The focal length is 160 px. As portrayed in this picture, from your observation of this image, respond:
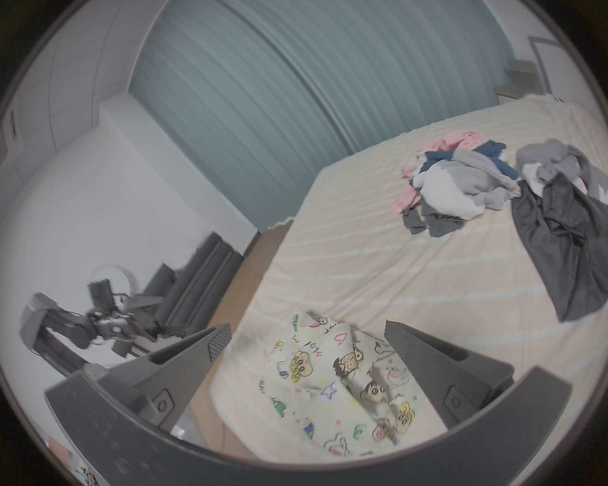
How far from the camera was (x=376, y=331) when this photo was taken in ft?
0.882

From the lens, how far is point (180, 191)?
1.559 m

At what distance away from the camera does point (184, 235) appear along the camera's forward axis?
5.246 ft

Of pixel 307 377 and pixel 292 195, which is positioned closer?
pixel 307 377

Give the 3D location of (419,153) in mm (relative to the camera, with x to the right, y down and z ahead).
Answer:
(368, -284, 413)

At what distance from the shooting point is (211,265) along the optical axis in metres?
1.732

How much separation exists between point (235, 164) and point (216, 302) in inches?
60.88

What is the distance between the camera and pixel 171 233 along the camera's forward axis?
4.919ft

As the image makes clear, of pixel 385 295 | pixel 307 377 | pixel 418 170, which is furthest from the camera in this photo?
pixel 418 170

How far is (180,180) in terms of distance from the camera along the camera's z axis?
1.556 metres

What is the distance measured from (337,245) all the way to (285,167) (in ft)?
4.294

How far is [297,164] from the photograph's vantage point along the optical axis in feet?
4.862

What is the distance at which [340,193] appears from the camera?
0.759 meters

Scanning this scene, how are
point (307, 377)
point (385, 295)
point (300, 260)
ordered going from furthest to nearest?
point (300, 260) → point (385, 295) → point (307, 377)

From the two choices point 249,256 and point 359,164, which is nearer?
point 359,164

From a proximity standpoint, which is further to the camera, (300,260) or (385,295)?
(300,260)

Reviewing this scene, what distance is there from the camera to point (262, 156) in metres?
1.498

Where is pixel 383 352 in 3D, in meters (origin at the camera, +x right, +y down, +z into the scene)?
(0.122, 0.167, 0.207)

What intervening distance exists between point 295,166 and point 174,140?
61.51 inches

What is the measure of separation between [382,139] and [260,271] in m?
1.649

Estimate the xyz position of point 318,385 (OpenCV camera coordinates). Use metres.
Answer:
(0.025, 0.243, 0.226)

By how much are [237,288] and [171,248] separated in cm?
86.6

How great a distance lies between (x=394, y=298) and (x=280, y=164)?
62.13 inches
